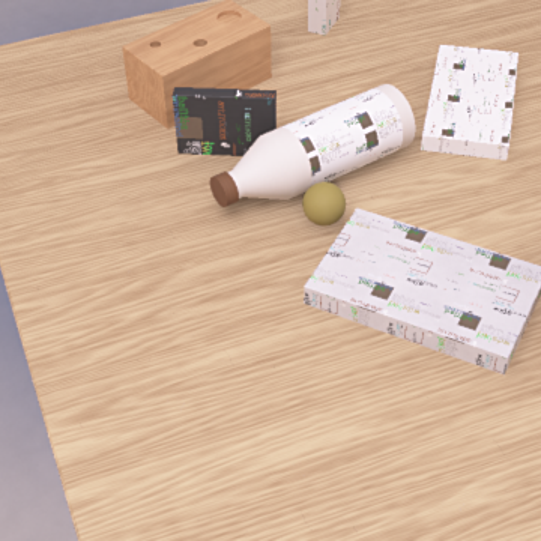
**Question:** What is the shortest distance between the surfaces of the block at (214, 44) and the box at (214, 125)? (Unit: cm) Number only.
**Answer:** 3.0

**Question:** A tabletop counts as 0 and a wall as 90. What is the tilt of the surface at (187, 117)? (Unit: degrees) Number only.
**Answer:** 90

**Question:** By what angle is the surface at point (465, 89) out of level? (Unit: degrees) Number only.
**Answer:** 0

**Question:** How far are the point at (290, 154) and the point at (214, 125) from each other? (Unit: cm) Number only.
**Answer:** 10.4

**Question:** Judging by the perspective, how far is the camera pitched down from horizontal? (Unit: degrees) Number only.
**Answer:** 45

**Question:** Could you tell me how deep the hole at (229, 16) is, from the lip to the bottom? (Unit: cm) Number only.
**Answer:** 0.5

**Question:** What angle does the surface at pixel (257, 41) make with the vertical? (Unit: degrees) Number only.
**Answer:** 1

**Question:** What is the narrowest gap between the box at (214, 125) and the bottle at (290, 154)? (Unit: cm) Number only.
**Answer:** 1.2

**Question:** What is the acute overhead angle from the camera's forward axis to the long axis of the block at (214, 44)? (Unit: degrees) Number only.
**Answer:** 51

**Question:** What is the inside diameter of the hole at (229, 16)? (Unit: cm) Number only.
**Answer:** 2.6

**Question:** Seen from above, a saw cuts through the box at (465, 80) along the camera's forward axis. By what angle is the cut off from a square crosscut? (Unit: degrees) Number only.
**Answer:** 78

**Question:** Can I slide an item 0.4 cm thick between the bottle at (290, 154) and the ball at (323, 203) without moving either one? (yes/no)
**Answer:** Yes

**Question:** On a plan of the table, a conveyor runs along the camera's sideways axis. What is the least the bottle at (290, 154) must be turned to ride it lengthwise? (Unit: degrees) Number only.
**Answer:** 33

